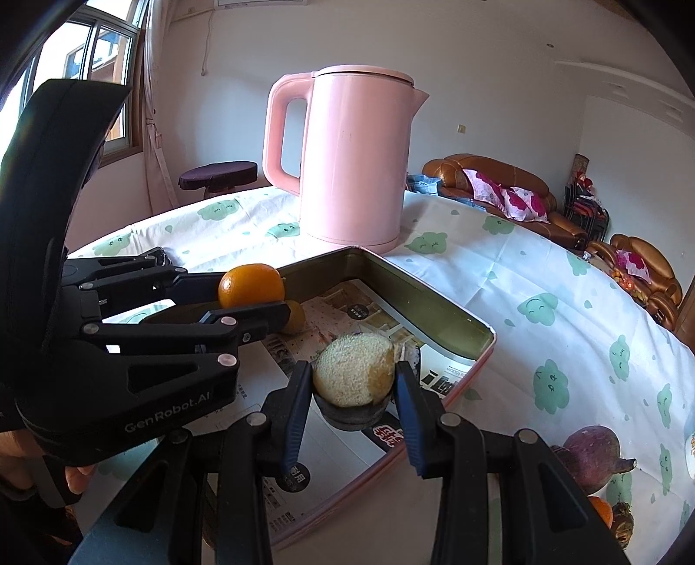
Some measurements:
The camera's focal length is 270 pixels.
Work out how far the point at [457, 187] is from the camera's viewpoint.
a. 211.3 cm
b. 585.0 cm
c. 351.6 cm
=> a.
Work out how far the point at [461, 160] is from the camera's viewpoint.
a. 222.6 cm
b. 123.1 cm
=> a.
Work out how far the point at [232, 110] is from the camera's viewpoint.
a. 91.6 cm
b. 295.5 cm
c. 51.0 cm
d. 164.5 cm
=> d.
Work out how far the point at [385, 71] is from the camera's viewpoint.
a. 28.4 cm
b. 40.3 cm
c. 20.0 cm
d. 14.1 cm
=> c.
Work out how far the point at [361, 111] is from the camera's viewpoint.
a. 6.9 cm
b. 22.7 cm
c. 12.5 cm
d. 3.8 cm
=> b.
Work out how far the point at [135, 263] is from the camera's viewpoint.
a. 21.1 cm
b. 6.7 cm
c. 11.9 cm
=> c.
